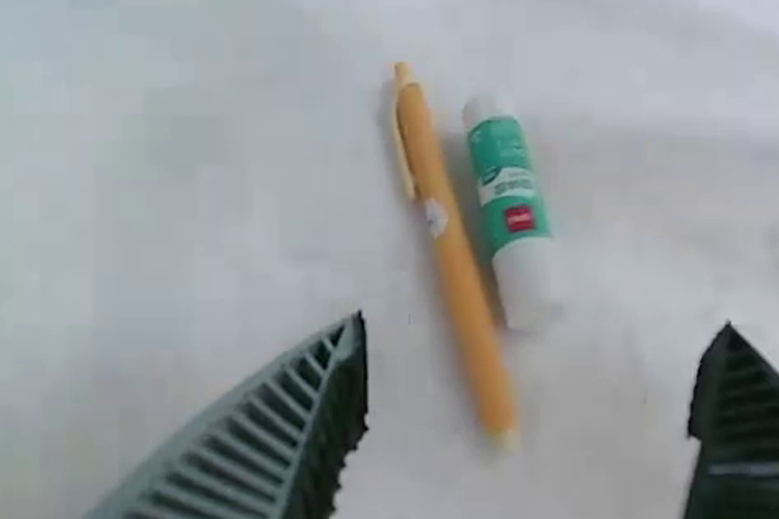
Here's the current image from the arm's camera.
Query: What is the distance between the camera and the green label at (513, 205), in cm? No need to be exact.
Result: Close to 27 cm.
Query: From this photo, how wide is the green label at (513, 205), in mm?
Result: I'd say 21 mm.
